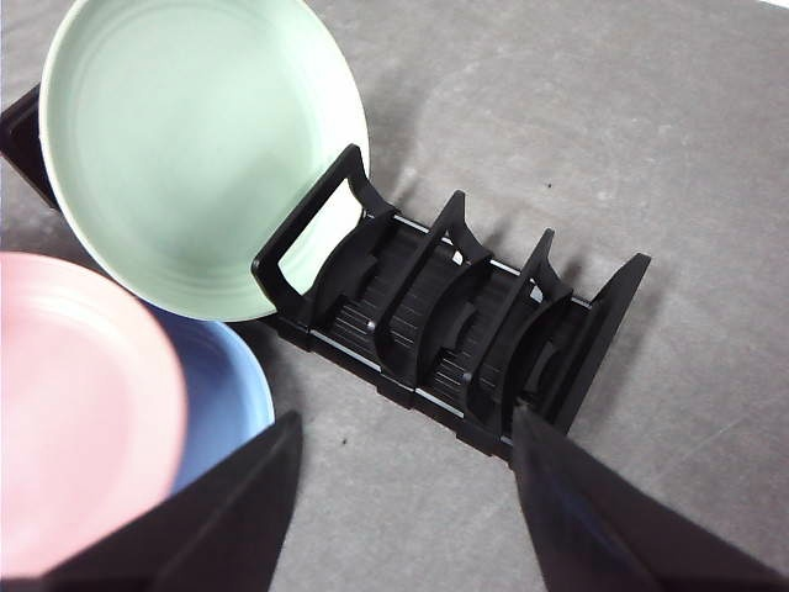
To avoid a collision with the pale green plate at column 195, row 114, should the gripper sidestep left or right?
right
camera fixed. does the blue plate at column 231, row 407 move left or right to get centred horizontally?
right
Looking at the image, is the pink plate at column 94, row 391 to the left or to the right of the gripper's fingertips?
left
